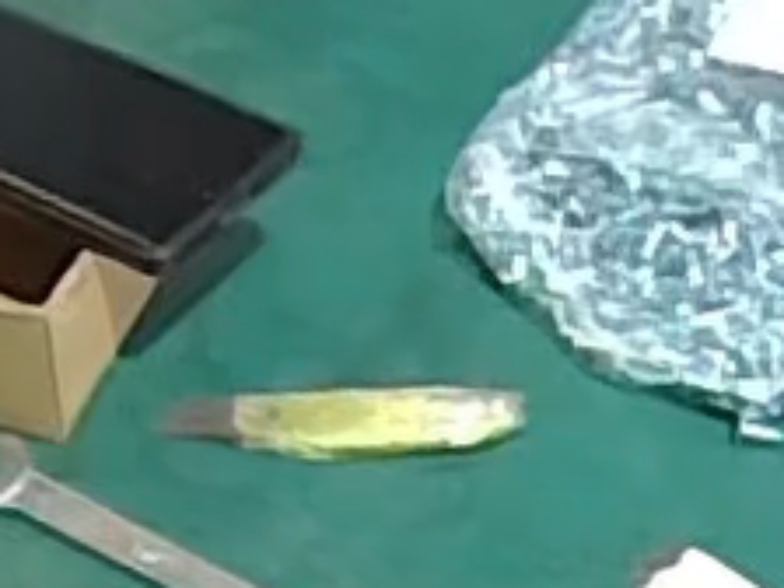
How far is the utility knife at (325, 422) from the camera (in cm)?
61.9
